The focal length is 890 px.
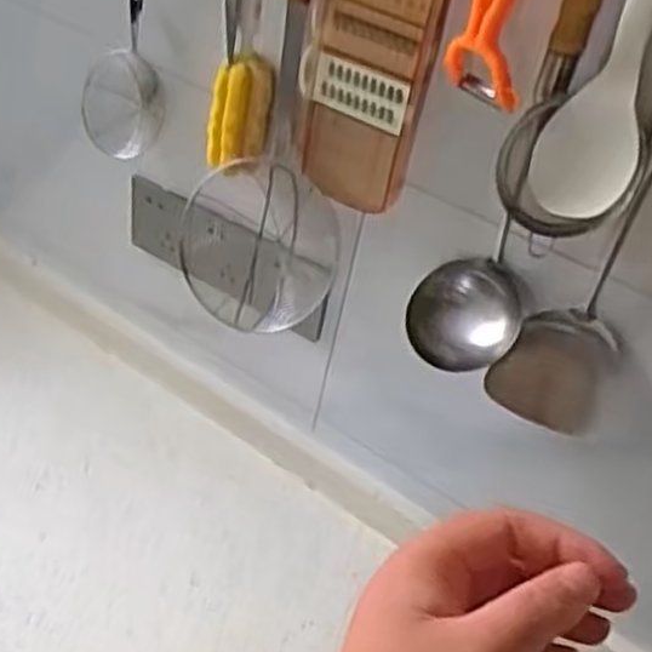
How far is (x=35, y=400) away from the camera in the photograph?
1.018m

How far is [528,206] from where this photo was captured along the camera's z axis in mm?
673

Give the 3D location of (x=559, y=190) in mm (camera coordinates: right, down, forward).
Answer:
(161, -93, 654)

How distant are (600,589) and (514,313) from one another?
1.400ft

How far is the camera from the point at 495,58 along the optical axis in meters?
0.631

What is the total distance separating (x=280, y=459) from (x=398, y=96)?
45.5cm

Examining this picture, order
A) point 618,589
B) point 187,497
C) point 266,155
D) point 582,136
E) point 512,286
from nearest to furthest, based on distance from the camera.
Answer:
point 618,589, point 582,136, point 512,286, point 266,155, point 187,497

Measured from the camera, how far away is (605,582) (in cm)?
33.6

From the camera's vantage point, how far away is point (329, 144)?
77.8 cm

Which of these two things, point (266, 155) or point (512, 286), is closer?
point (512, 286)

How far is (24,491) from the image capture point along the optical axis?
907 mm

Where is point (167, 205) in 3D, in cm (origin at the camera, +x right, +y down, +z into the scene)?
(-17.6, -13.1, 97.6)

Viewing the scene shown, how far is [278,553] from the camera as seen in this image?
0.908m

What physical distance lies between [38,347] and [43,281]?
94mm

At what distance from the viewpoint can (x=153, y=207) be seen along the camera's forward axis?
38.65 inches

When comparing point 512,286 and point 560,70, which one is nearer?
point 560,70

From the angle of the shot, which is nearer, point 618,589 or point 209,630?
point 618,589

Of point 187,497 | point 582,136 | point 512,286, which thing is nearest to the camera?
point 582,136

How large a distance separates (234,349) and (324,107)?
0.359 metres

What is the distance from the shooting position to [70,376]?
3.461ft

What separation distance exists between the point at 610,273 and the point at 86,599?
21.95 inches

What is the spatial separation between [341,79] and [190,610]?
510 mm

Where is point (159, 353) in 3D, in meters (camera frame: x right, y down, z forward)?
(-0.208, 0.035, 1.086)
